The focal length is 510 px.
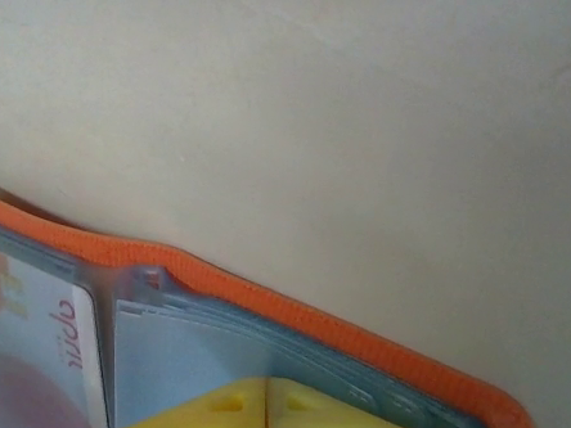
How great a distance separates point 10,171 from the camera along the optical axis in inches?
5.19

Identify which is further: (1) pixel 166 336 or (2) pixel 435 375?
(1) pixel 166 336

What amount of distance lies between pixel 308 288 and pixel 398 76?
0.038 meters

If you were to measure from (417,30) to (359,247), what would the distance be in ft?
0.106

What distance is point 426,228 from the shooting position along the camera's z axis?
7.2 centimetres

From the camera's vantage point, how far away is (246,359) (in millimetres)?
92

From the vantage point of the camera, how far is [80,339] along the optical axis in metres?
0.111

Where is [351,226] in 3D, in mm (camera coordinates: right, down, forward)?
(10, 2, 78)

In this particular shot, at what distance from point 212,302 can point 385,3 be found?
5.9cm

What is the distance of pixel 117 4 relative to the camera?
0.297ft

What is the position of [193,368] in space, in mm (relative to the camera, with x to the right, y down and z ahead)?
(-18, 31, 99)

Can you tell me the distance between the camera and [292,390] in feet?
0.275

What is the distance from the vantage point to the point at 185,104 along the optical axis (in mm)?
89

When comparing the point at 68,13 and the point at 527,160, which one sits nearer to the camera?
the point at 527,160

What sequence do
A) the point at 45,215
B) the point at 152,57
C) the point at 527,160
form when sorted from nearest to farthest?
the point at 527,160
the point at 152,57
the point at 45,215

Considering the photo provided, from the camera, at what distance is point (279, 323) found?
9.1cm

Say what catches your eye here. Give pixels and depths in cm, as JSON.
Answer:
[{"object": "card holder", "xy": [273, 307], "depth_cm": 9.1}]

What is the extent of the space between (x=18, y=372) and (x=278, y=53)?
116 millimetres
